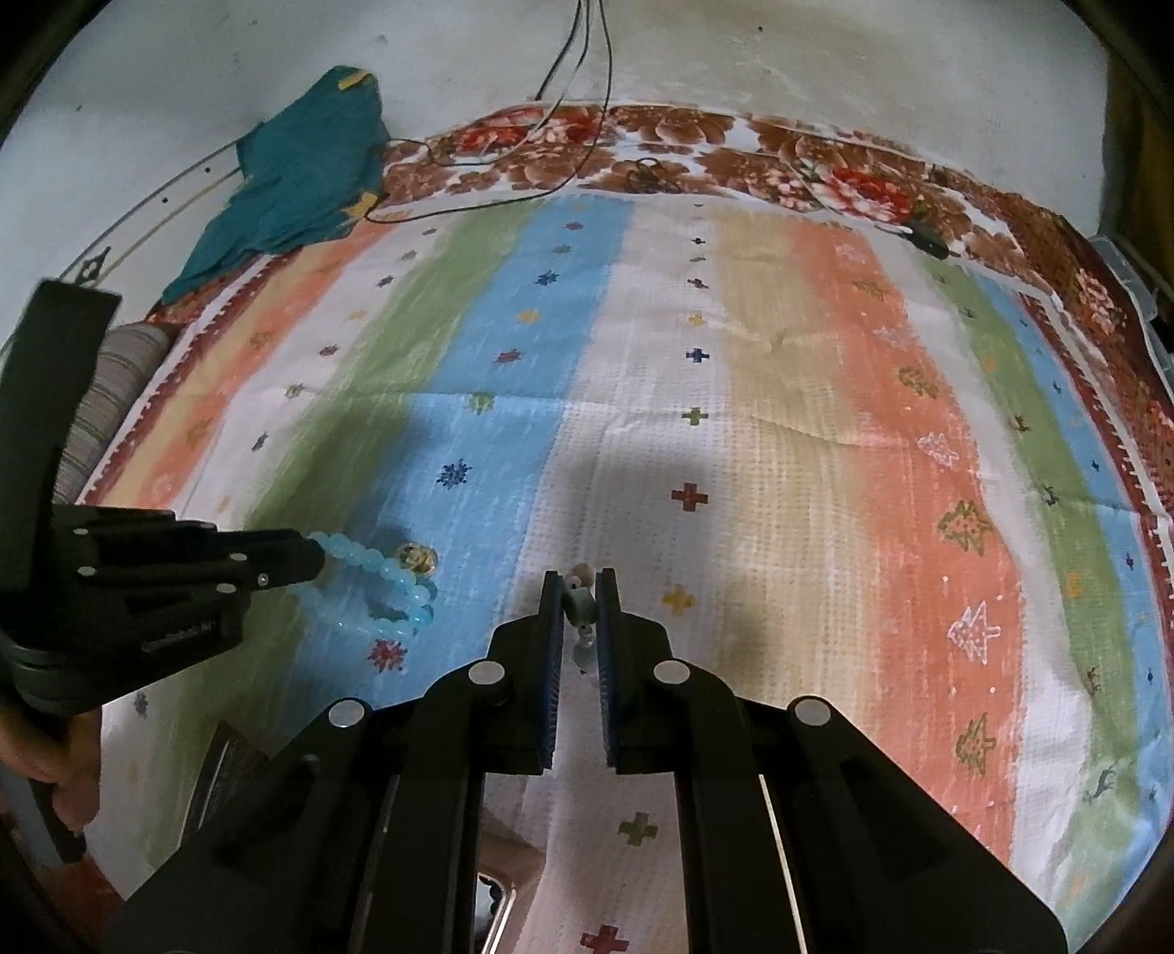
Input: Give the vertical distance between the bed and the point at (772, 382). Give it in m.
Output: 0.000 metres
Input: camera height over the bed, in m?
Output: 0.209 metres
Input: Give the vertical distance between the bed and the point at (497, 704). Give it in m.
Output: 0.130 metres
